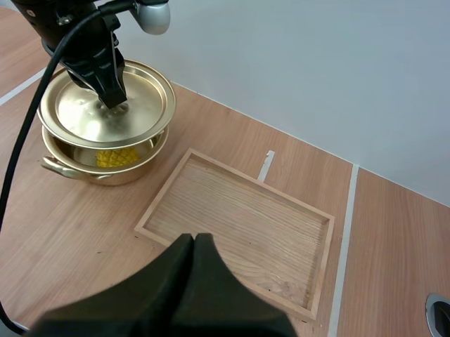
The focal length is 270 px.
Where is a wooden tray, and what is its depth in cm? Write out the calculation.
Location: (272, 239)
Edge pixels: (163, 186), (324, 272)
Size in pixels = √((324 - 163)² + (272 - 186)²) = 183 px
True size ≈ 26.0 cm
Depth = focal length · true size / size in pixels = 270 · 26.0 / 183 = 38.4 cm
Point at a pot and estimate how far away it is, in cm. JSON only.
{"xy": [72, 161], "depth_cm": 33.3}
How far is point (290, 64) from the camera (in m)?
0.42
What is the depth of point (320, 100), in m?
0.45
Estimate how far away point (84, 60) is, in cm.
24.7
